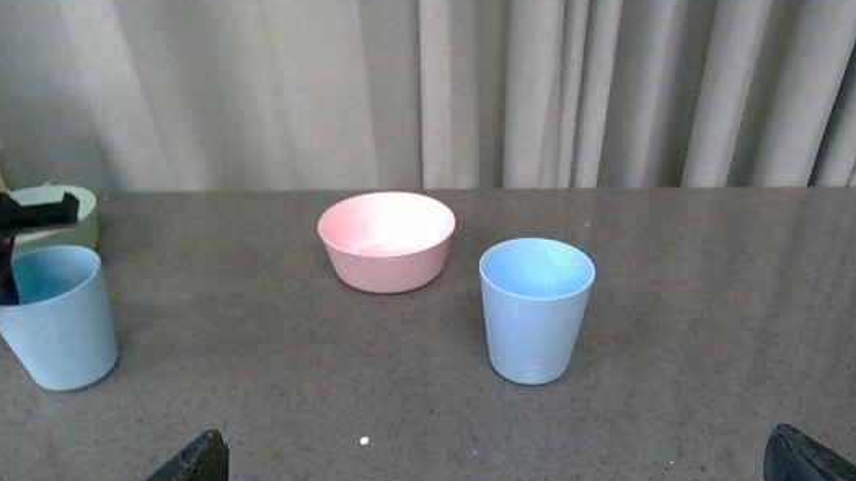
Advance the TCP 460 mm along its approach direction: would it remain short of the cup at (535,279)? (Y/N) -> N.
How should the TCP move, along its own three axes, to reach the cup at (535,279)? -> 6.0 cm to the right; 15.6 cm down; 34.3 cm forward.
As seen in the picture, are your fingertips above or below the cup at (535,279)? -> Below.
